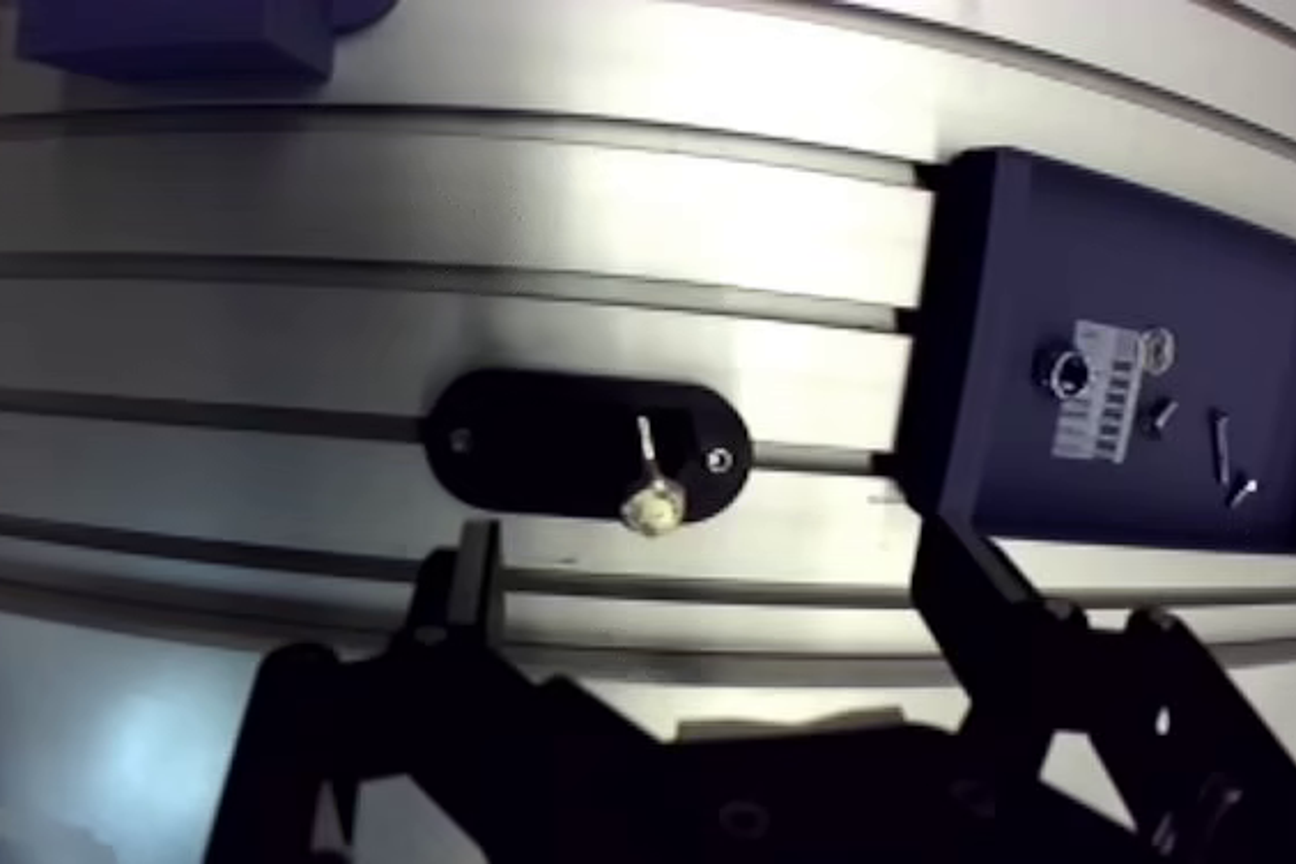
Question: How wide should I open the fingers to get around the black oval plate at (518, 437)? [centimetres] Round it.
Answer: About 4 cm across.

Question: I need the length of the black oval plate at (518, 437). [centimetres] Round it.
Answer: Looks like 11 cm.

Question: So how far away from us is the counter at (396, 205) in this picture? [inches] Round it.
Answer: Approximately 11 in.

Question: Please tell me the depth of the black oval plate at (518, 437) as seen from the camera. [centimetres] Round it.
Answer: Approximately 28 cm.

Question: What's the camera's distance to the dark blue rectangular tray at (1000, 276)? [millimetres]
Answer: Depth: 244 mm.

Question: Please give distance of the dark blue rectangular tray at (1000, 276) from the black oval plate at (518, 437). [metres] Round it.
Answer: Estimated: 0.16 m.

